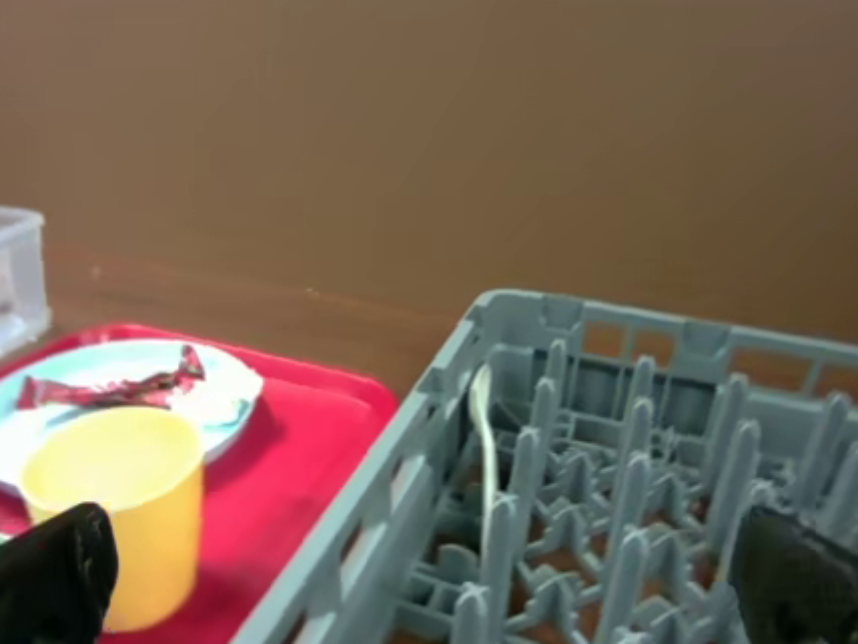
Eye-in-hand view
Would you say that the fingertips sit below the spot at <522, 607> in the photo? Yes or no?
no

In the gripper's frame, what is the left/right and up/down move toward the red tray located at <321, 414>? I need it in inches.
left: 3.1 inches, down: 8.0 inches

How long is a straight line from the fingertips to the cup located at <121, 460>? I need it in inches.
10.7 inches

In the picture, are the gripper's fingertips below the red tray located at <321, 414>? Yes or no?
yes

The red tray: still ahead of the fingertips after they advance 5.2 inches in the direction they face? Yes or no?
yes

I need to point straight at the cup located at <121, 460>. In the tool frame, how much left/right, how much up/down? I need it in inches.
left: 5.9 inches, down: 5.2 inches

